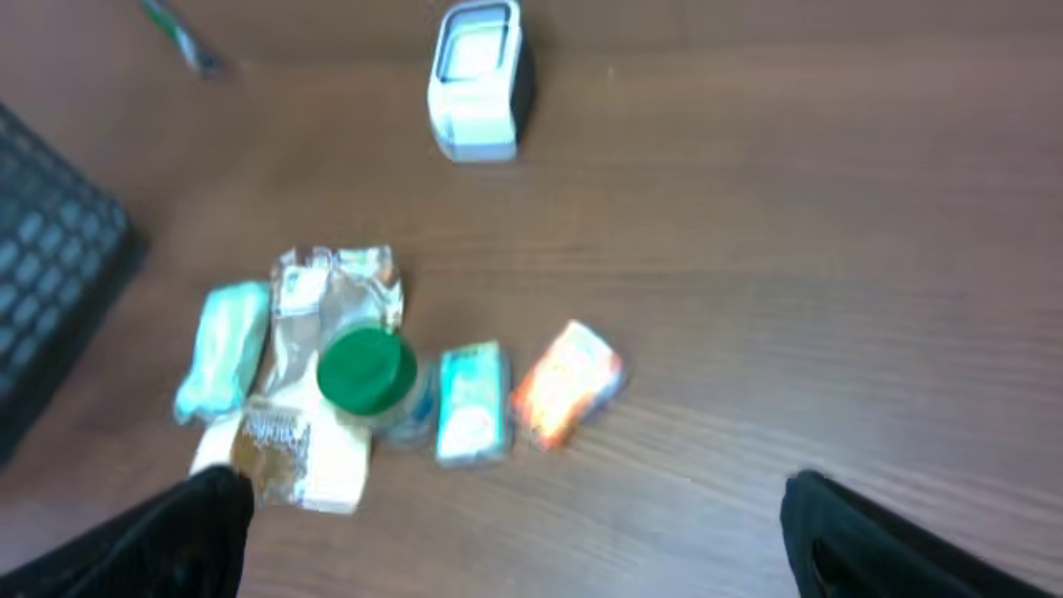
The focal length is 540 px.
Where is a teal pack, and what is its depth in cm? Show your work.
Location: (235, 321)
Edges: (205, 419), (247, 283)
Size in the image = sqrt((247 - 205)**2 + (419 - 283)**2) = 142 px
Real size ~ 13.2 cm
Depth = focal length * real size / size in the image = 540 * 13.2 / 142 = 50.2 cm
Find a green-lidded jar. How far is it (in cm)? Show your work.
Location: (374, 376)
Edges: (327, 342), (433, 417)
Size in the image = sqrt((433 - 327)**2 + (417 - 342)**2) = 130 px
Real size ~ 9.2 cm
Depth = focal length * real size / size in the image = 540 * 9.2 / 130 = 38.2 cm
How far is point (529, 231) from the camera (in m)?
0.487
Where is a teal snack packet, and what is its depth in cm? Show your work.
Location: (474, 366)
Edges: (473, 346), (473, 464)
Size in the image = 464 - 346 = 118 px
Real size ~ 8.5 cm
Depth = focal length * real size / size in the image = 540 * 8.5 / 118 = 38.9 cm
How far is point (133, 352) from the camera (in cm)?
57.7
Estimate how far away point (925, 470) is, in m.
0.303
